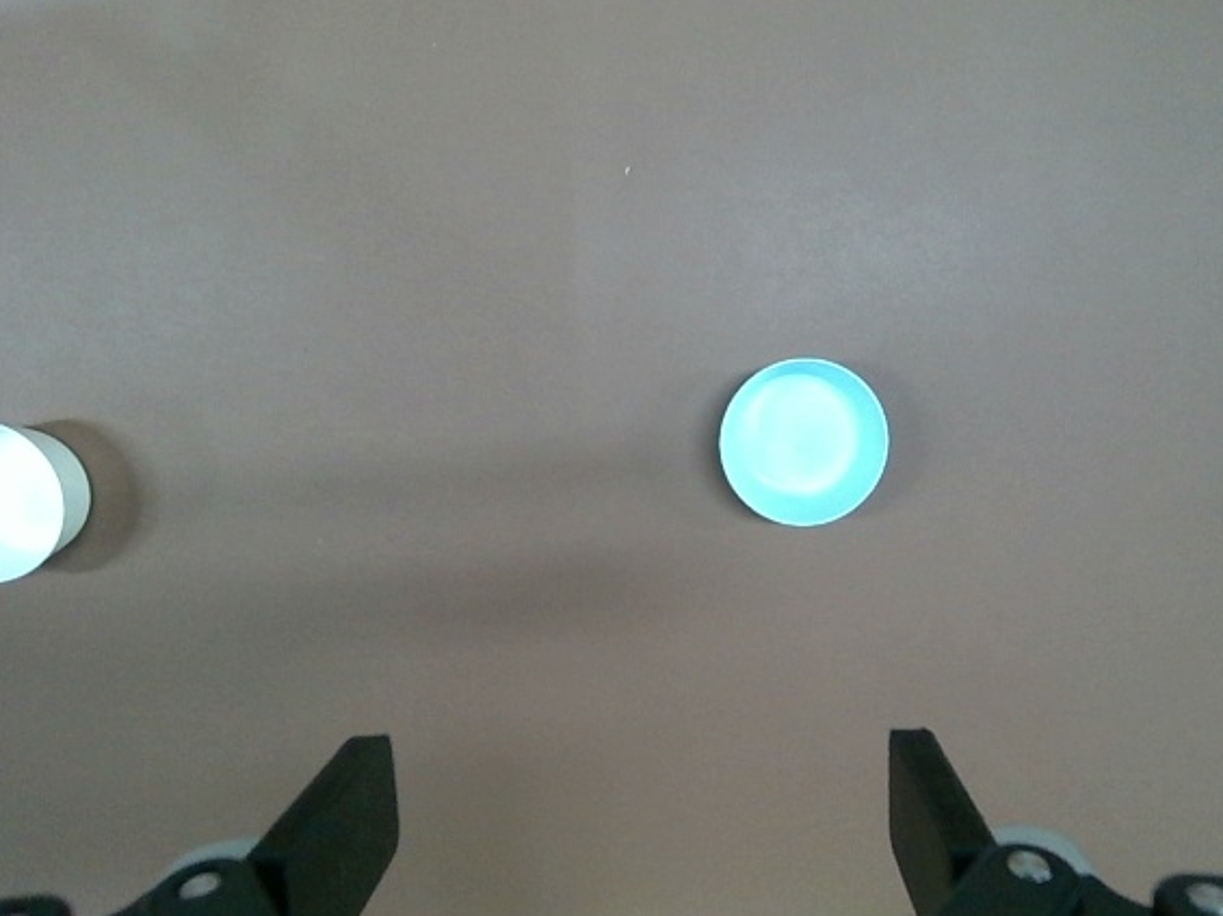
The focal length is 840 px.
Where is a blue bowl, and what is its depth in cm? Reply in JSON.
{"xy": [806, 436], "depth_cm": 63.7}
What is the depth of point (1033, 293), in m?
0.625
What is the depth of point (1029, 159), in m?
0.613
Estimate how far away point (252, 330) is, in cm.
63.9
